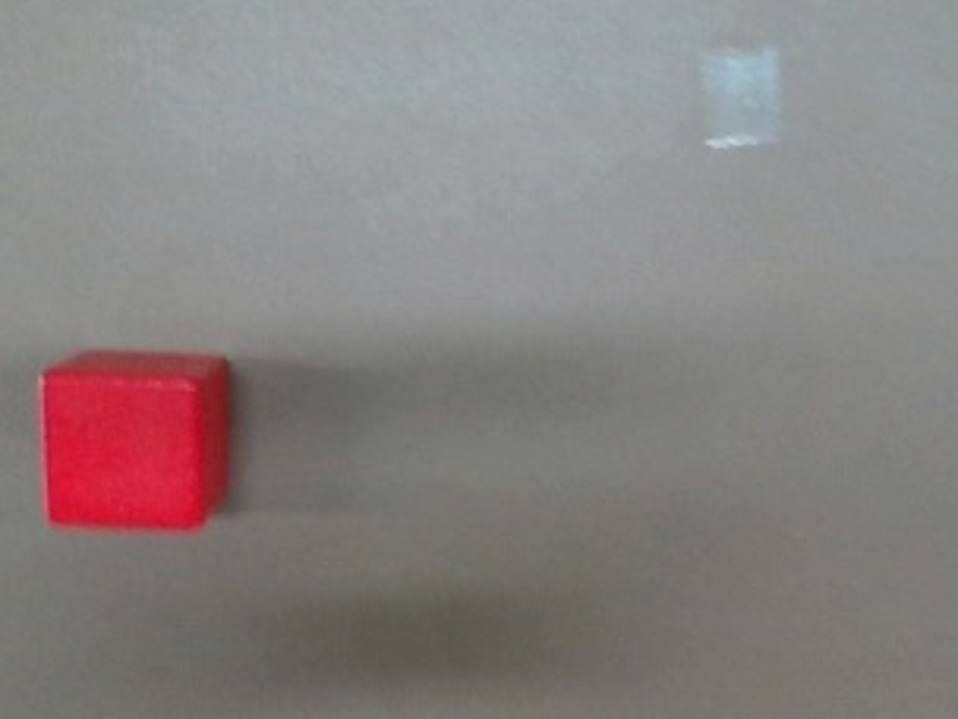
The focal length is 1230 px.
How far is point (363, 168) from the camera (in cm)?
40.2
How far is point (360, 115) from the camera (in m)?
0.398
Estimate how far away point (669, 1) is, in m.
0.391
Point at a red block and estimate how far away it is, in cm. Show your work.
Position in the image: (133, 424)
Opposite edges: (135, 354), (135, 528)
Size in the image = 528 - 354 = 174 px
Physical size: about 5.5 cm
Distance from the camera = focal length * physical size / size in the image = 1230 * 5.5 / 174 = 38.9 cm
